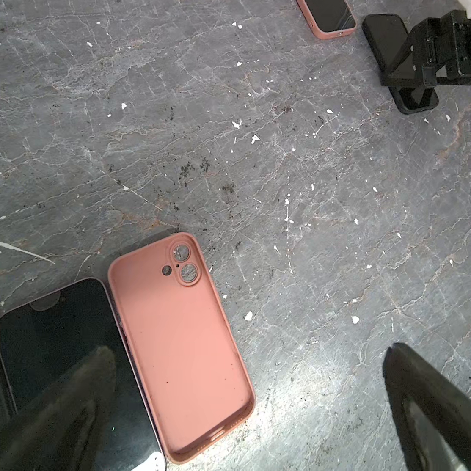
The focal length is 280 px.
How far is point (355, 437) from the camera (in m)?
0.253
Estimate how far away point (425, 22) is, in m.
0.324
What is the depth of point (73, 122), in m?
0.254
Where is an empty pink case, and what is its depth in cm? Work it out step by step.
Position in the image: (184, 350)
Edges: (134, 364), (230, 330)
Apparent size = √((230 - 134)² + (364 - 330)²) = 102 px
True size ≈ 7.8 cm
Depth = focal length × true size / apparent size = 280 × 7.8 / 102 = 21.4 cm
